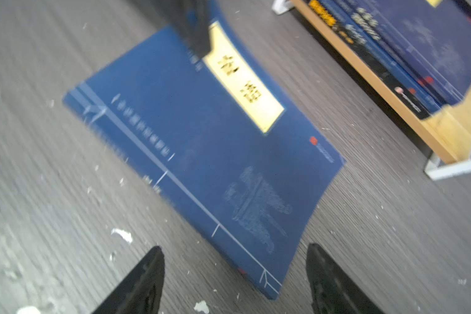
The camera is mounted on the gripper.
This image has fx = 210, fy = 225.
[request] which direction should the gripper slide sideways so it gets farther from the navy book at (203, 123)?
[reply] Right.
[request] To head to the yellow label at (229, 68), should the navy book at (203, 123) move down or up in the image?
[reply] Up.
